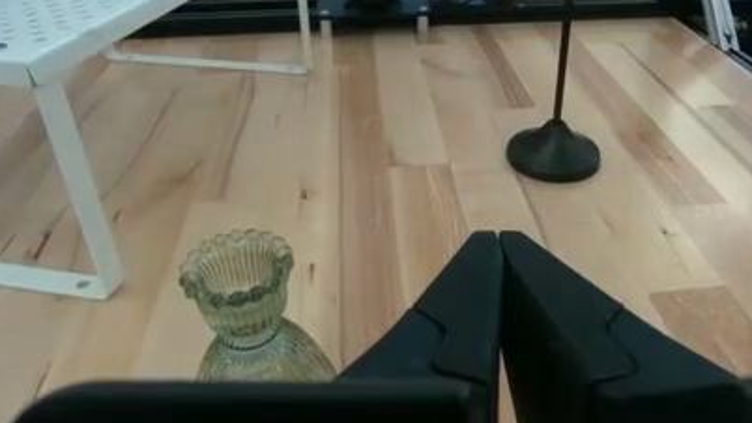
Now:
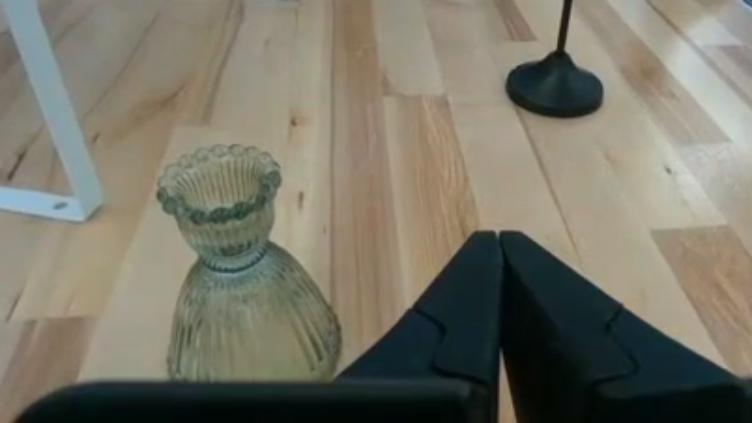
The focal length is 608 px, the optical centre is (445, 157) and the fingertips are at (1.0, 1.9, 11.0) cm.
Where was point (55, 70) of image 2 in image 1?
[84, 159]
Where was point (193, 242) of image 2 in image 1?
[212, 323]
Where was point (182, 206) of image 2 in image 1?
[202, 291]
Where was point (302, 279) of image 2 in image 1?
[313, 354]
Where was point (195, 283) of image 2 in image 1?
[214, 360]
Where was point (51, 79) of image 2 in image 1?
[80, 167]
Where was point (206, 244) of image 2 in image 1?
[224, 324]
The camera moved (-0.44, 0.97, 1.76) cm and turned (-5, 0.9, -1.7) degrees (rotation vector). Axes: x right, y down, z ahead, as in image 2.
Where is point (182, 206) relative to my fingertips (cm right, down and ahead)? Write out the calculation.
Match in image 1: (202, 291)
Lens distortion: small
With the camera's turn undone = (202, 291) rotated by (5, -0.9, 1.7) degrees = (191, 230)
Parallax in y = 230 - 206 = 24 px
Pixels from centre = 230 - 157 = 73 px
Depth = (focal length × move down - pixels from centre × move ahead) / parallax = (608 × 0.97 - 73 × 1.76) / 24 = (589.76 - 128.48) / 24 = 461.28 / 24 = 19.2 cm
Right of the camera = (x - centre x) × depth / focal length = (182 - 445) × 19.2 / 608 = -8.3 cm
Down from the camera = (y - centre y) × depth / focal length = (206 - 157) × 19.2 / 608 = 1.5 cm
From the fingertips = (right, down, depth) - fingertips = (-8.3, 1.5, 19.2) - (1.0, 1.9, 11.0) = (-9.3, -0.4, 8.2) cm
Between the fingers? no
